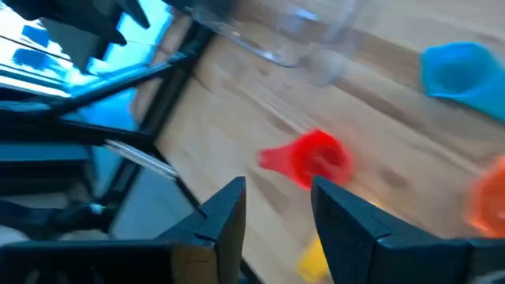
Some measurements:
If a robot told to pick up whichever of the cyan cup @ (x=461, y=69) or the red cup @ (x=316, y=156) is on the right grabbed the wrong one, which did it grab? -> the red cup
If you numbered the red cup @ (x=316, y=156) and the cyan cup @ (x=461, y=69) from right to left, which would get number 1: the red cup @ (x=316, y=156) or the cyan cup @ (x=461, y=69)? -> the cyan cup
Once the picture is rotated 180 degrees, which would have the smaller top-origin y pixel value, the red cup @ (x=316, y=156) or the cyan cup @ (x=461, y=69)? -> the red cup
